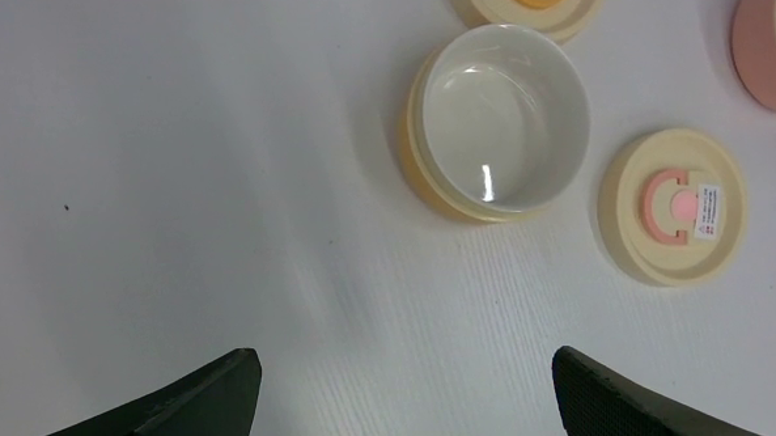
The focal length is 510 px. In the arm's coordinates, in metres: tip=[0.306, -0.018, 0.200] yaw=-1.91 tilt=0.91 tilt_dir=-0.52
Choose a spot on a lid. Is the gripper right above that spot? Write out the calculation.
Lid: at (671, 202)
Going straight down, the gripper lands at: (339, 329)
Offset right in the picture: about 0.237 m
Offset up in the picture: about 0.089 m
Picture right, in the arm's axes = (cos(yaw), sin(yaw)) = (cos(-1.91), sin(-1.91)) = (-0.333, -0.943)
Picture up, in the arm's axes = (-sin(yaw), cos(yaw)) = (0.943, -0.333)
Move = offset right * picture right + offset up * picture up = 0.237 * (-0.333, -0.943) + 0.089 * (0.943, -0.333) = (0.005, -0.253) m
Goal = tip + move = (0.306, -0.018) + (0.005, -0.253) = (0.311, -0.271) m
Distance to move = sqrt(0.005^2 + (-0.253)^2) = 0.253 m
Lined up (within 0.02 m)? 0.253 >= 0.02, so no
